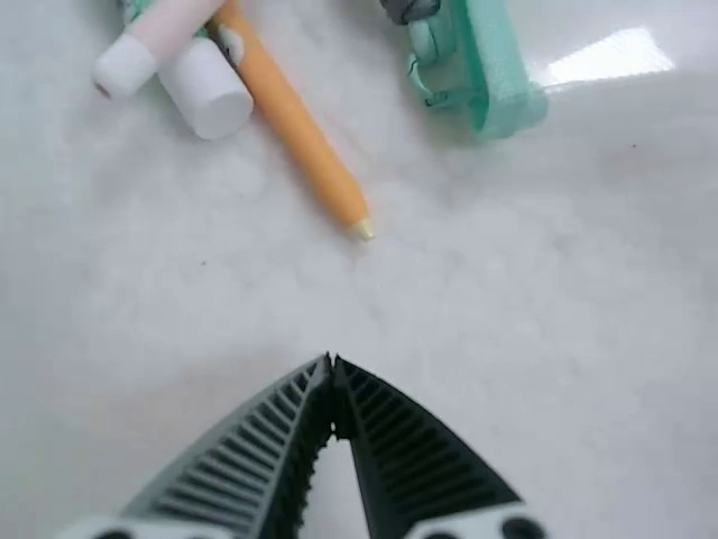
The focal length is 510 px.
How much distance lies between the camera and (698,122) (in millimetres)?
159

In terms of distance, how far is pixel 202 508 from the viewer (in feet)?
0.268

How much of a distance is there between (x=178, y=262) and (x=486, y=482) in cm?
10.8

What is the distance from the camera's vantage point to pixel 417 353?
0.475 ft

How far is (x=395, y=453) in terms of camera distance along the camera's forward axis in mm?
96

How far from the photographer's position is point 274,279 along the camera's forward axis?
151mm

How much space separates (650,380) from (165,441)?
136 mm

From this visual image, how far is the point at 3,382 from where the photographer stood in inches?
5.72

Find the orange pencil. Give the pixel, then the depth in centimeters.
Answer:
(294, 122), 15.3 centimeters

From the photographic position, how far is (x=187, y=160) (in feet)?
0.525

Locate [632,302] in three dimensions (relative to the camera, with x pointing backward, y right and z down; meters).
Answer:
(-0.147, 0.078, 0.009)

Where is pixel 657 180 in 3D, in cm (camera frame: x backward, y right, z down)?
(-15.5, 9.1, -2.8)

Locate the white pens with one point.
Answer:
[168,67]

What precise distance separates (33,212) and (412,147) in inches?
4.70

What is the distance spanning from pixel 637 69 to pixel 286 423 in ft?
0.505

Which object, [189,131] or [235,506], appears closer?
[235,506]

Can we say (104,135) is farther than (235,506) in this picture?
Yes

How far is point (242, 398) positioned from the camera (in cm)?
14.3
